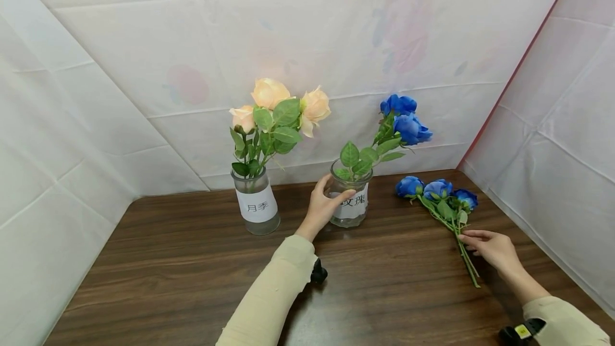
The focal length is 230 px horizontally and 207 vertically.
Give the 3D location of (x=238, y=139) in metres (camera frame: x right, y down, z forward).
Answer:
(-0.142, -0.066, 0.417)

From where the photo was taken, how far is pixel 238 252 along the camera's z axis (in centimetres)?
51.6

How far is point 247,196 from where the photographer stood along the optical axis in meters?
0.462

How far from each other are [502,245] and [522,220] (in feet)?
0.640

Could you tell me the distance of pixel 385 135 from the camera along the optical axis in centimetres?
46.8

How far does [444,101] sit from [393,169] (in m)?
0.260

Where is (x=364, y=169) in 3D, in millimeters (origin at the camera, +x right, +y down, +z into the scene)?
(107, -6, 491)

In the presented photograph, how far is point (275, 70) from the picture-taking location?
0.442m

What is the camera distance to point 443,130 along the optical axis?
0.614 meters

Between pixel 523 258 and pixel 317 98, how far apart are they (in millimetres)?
602

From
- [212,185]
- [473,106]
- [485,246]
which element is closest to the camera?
[485,246]

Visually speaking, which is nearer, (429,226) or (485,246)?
(485,246)

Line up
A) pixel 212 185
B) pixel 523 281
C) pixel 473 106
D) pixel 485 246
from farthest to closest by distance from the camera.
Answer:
pixel 212 185 → pixel 473 106 → pixel 485 246 → pixel 523 281

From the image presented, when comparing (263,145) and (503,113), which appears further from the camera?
(503,113)

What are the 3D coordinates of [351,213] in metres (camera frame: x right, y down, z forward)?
(0.083, 0.105, 0.518)

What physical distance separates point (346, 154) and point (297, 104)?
0.523ft

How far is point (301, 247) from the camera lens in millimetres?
398

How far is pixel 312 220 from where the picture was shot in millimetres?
447

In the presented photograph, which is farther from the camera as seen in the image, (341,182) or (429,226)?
(429,226)

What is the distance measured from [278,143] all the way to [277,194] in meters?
0.250

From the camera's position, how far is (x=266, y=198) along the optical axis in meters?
0.481

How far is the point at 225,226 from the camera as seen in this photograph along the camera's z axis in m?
0.571

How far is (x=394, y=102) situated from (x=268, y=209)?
36.7 centimetres
